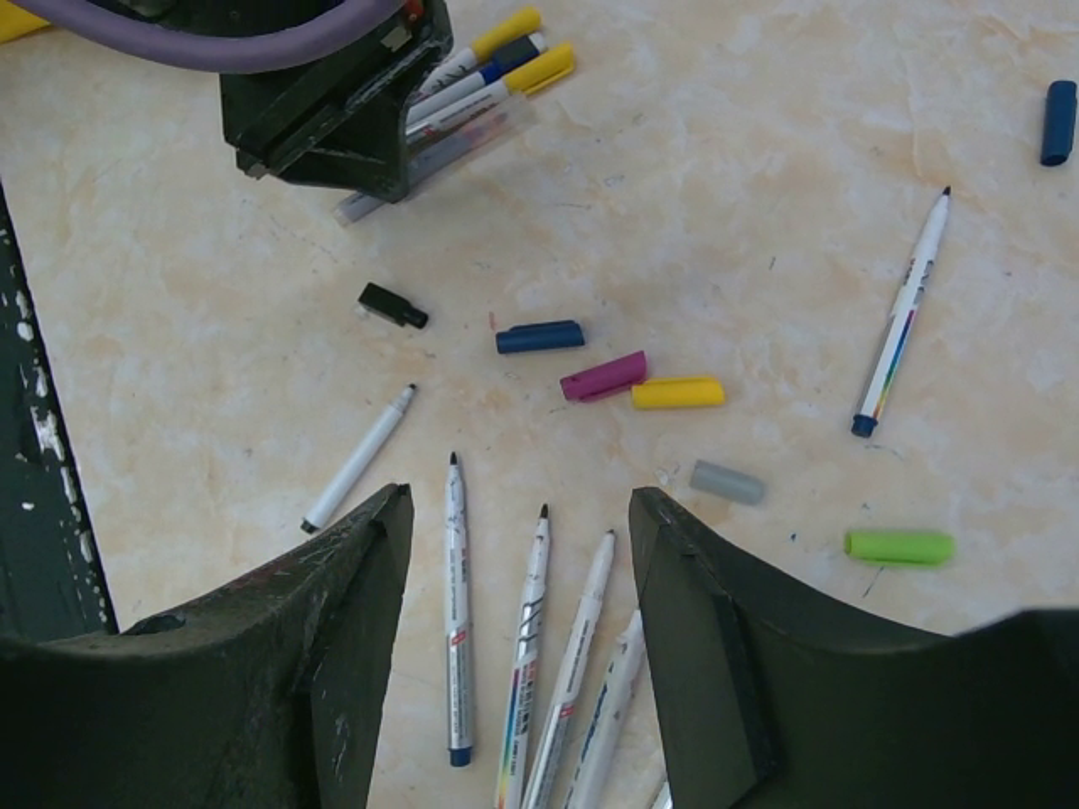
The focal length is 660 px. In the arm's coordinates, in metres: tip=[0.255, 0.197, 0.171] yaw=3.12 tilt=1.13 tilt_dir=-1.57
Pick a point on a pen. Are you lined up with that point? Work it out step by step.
Pen: pixel (907, 299)
Spot straight below the gripper: (548, 542)
Offset right in the image ≈ 0.169 m
Offset up in the image ≈ 0.111 m
Image right, in the arm's axes = (cos(yaw), sin(yaw)) = (cos(3.12), sin(3.12)) = (-1.000, 0.022)
Image up, in the arm's axes = (-sin(yaw), cos(yaw)) = (-0.022, -1.000)
Move = offset right × image right + offset up × image up = 0.169 × (-1.000, 0.022) + 0.111 × (-0.022, -1.000) = (-0.171, -0.107) m
Goal = tip + move = (0.255, 0.197) + (-0.171, -0.107) = (0.084, 0.090) m
Length of the move = √((-0.171)² + (-0.107)²) = 0.202 m
Lined up (within 0.02 m)? 0.202 ≥ 0.02, so no
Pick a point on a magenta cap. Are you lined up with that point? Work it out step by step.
Magenta cap: pixel (612, 378)
Spot straight below the gripper: (548, 542)
Offset right in the image ≈ 0.030 m
Offset up in the image ≈ 0.075 m
Image right, in the arm's axes = (cos(yaw), sin(yaw)) = (cos(3.12), sin(3.12)) = (-1.000, 0.022)
Image up, in the arm's axes = (-sin(yaw), cos(yaw)) = (-0.022, -1.000)
Move = offset right × image right + offset up × image up = 0.030 × (-1.000, 0.022) + 0.075 × (-0.022, -1.000) = (-0.032, -0.074) m
Goal = tip + move = (0.255, 0.197) + (-0.032, -0.074) = (0.223, 0.123) m
Length of the move = √((-0.032)² + (-0.074)²) = 0.081 m
Lined up (within 0.02 m)? 0.081 ≥ 0.02, so no
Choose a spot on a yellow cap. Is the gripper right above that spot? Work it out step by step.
Yellow cap: pixel (695, 391)
Spot straight below the gripper: (548, 542)
Offset right in the image ≈ 0.068 m
Offset up in the image ≈ 0.067 m
Image right, in the arm's axes = (cos(yaw), sin(yaw)) = (cos(3.12), sin(3.12)) = (-1.000, 0.022)
Image up, in the arm's axes = (-sin(yaw), cos(yaw)) = (-0.022, -1.000)
Move = offset right × image right + offset up × image up = 0.068 × (-1.000, 0.022) + 0.067 × (-0.022, -1.000) = (-0.069, -0.066) m
Goal = tip + move = (0.255, 0.197) + (-0.069, -0.066) = (0.186, 0.131) m
Length of the move = √((-0.069)² + (-0.066)²) = 0.095 m
Lined up (within 0.02 m)? 0.095 ≥ 0.02, so no
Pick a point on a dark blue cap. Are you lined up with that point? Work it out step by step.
Dark blue cap: pixel (563, 332)
Spot straight below the gripper: (548, 542)
Offset right in the image ≈ 0.008 m
Offset up in the image ≈ 0.097 m
Image right, in the arm's axes = (cos(yaw), sin(yaw)) = (cos(3.12), sin(3.12)) = (-1.000, 0.022)
Image up, in the arm's axes = (-sin(yaw), cos(yaw)) = (-0.022, -1.000)
Move = offset right × image right + offset up × image up = 0.008 × (-1.000, 0.022) + 0.097 × (-0.022, -1.000) = (-0.010, -0.097) m
Goal = tip + move = (0.255, 0.197) + (-0.010, -0.097) = (0.245, 0.100) m
Length of the move = √((-0.010)² + (-0.097)²) = 0.098 m
Lined up (within 0.02 m)? 0.098 ≥ 0.02, so no
